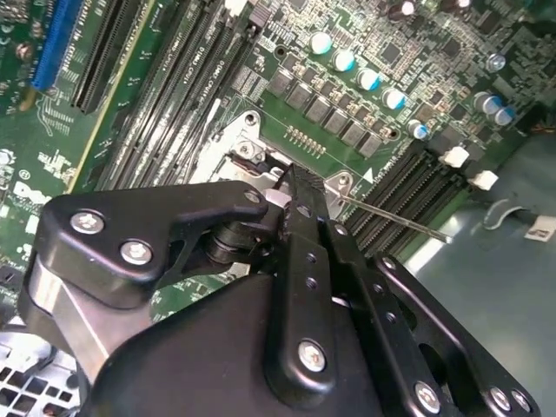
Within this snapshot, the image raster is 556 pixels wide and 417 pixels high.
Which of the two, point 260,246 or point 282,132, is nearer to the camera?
point 260,246

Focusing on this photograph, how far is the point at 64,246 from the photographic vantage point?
6.5 centimetres

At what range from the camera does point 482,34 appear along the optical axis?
5.86 inches

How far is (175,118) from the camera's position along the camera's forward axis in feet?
0.534

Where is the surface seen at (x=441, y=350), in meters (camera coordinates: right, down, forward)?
(0.049, 0.043, 0.101)

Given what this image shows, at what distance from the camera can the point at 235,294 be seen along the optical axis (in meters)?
0.080

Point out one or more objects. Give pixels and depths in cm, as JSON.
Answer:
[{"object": "thin metal lever", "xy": [391, 218], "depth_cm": 18.8}]

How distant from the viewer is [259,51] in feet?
0.497

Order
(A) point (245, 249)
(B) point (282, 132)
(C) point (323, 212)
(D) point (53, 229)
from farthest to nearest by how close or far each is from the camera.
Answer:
(B) point (282, 132)
(C) point (323, 212)
(A) point (245, 249)
(D) point (53, 229)

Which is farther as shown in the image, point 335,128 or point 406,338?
point 335,128

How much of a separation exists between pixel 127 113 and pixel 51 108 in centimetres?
4.0

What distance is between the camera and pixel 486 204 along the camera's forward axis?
0.177 meters

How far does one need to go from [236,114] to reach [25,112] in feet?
0.332

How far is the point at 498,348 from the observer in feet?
0.449

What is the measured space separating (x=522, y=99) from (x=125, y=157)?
0.636 ft

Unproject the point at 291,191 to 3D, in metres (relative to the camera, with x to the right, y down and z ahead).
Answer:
(0.007, -0.006, 0.152)

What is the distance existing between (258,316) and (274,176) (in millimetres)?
97

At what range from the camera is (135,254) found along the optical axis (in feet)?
0.229
